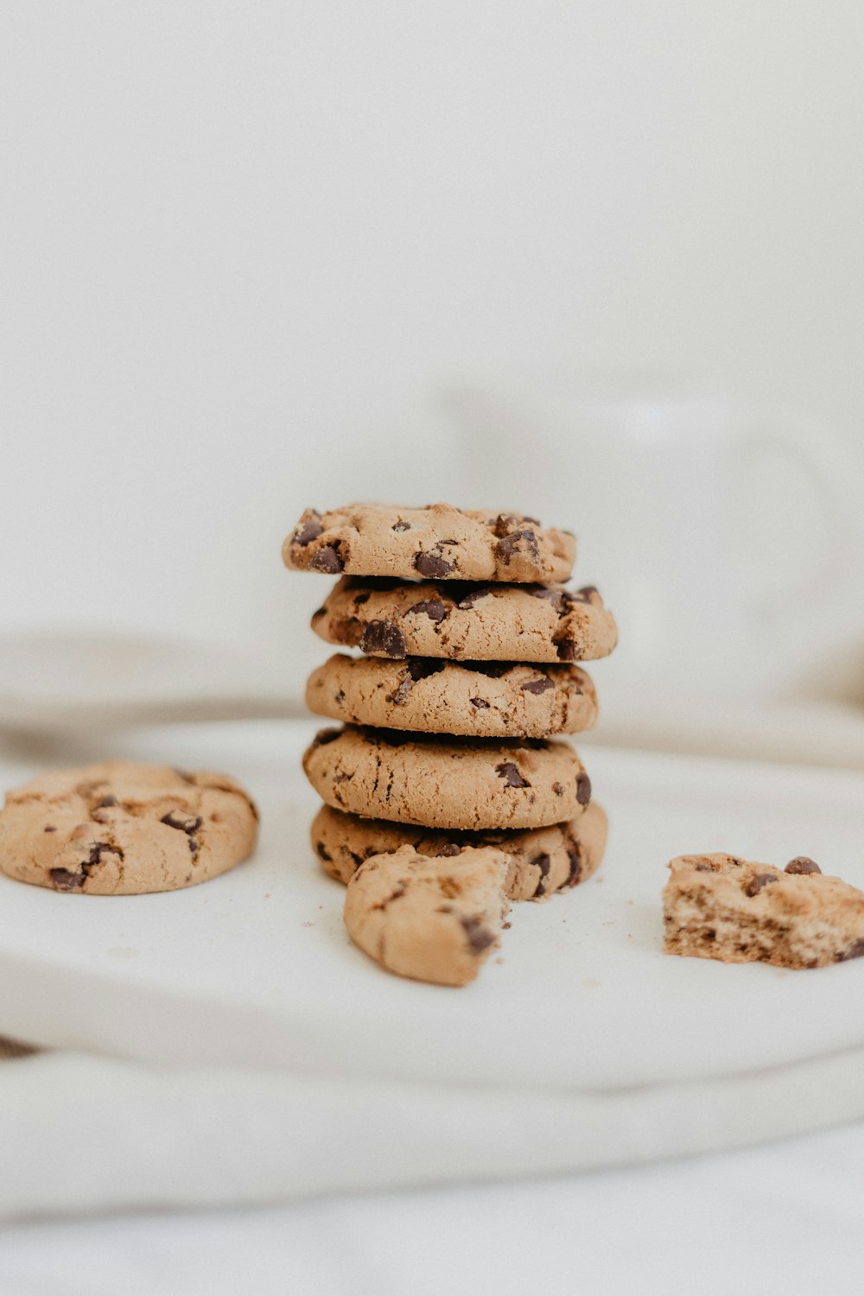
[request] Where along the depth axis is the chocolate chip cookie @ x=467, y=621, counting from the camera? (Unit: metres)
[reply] Close to 0.40m.
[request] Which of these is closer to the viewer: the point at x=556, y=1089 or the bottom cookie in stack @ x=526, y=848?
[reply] I'd say the point at x=556, y=1089.
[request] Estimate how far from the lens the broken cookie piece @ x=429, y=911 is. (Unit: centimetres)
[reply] That's 36cm.
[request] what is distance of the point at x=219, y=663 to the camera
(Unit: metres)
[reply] Around 0.51m.
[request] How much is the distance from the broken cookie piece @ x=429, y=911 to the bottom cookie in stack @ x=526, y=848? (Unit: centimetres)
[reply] 5cm
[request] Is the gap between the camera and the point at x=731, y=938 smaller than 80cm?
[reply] yes
